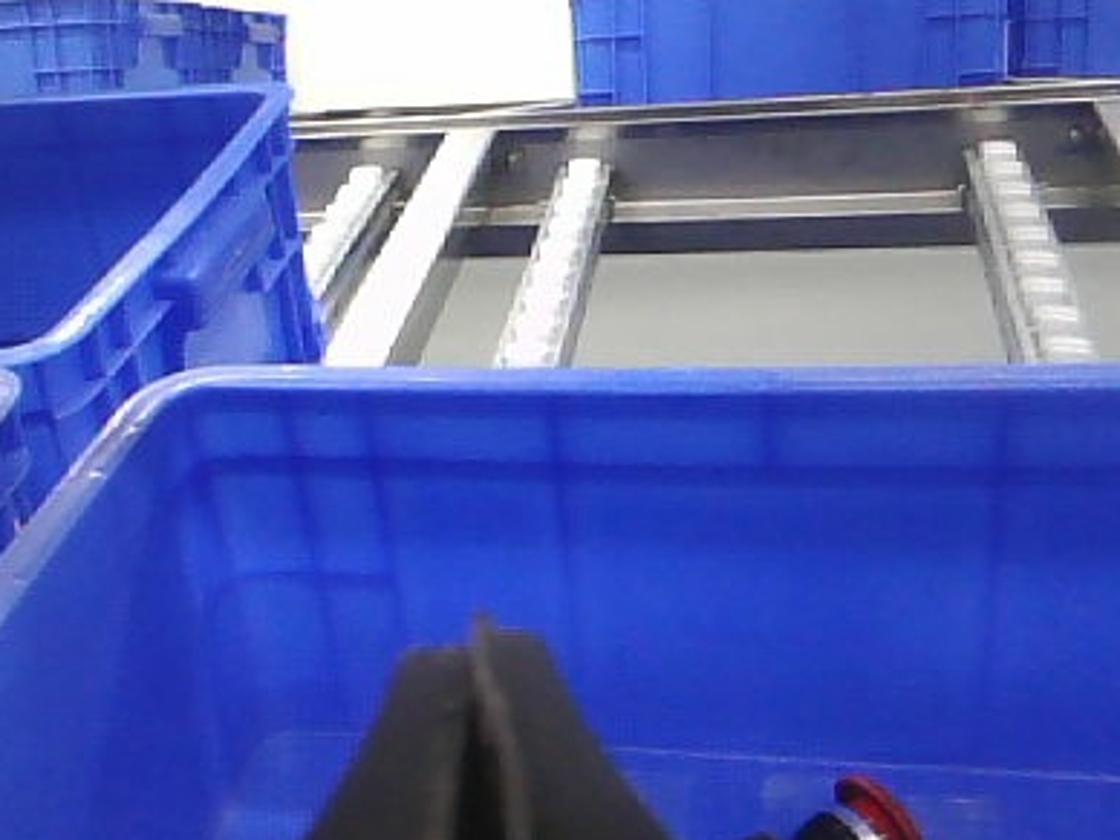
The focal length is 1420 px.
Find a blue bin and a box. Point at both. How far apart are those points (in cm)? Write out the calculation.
Blue bin: pixel (1066, 601), depth ≈ 46.4 cm
Box: pixel (847, 15), depth ≈ 144.1 cm
Offset in the image plane ≈ 47.2 cm
Depth offset = 144.1 − 46.4 = 97.7 cm
Straight-line distance = √(offset in the image plane² + depth offset²) = √(47.2² + 97.7²) = 108.5 cm
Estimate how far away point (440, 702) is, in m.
0.099
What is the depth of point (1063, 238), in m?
1.057
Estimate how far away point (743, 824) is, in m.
0.497
